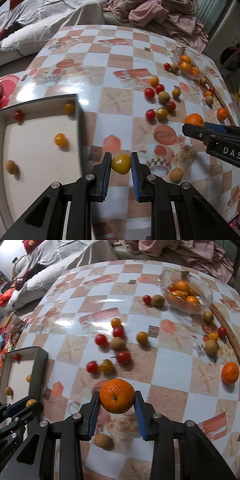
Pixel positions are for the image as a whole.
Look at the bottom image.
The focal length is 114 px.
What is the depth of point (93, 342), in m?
0.21
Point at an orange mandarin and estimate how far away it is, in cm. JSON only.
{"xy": [117, 396], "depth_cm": 10.2}
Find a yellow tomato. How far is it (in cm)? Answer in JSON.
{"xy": [30, 402], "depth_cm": 12.4}
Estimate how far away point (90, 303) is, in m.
0.25
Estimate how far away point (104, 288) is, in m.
0.26
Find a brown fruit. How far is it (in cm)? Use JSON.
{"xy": [101, 441], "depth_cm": 14.0}
